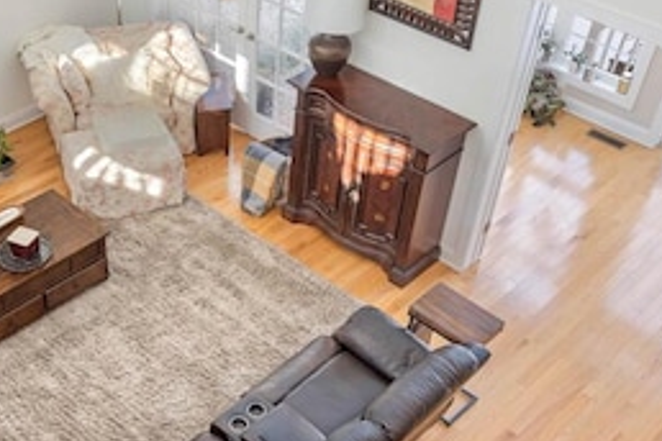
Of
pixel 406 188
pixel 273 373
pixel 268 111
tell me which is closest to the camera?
pixel 273 373

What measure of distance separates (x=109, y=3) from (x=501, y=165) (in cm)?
360

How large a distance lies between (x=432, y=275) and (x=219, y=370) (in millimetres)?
1706

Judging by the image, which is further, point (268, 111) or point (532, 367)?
point (268, 111)

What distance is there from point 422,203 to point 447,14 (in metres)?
1.12

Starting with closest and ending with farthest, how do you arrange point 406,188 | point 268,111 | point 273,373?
point 273,373, point 406,188, point 268,111

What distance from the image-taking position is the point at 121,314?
5659 millimetres

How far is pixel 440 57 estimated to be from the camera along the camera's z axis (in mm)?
5798

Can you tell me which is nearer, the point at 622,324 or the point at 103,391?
the point at 103,391

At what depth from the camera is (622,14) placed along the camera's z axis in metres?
4.90

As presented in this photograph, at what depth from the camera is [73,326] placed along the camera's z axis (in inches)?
218

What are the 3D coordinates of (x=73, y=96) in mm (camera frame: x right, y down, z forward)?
(-1929, -926, 6772)

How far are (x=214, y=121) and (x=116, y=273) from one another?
5.37ft

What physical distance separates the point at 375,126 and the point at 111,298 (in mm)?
1973

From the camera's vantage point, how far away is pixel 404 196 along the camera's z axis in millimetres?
5862

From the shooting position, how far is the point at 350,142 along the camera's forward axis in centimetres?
597

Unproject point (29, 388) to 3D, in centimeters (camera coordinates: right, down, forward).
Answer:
(-176, 98, 511)

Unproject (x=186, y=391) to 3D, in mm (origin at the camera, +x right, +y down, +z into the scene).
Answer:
(-846, 996, 5228)

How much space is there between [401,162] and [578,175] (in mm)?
2225

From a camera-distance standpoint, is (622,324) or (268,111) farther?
(268,111)

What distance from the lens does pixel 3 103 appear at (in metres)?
7.07

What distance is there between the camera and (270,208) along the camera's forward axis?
666 centimetres

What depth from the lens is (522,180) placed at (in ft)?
24.0
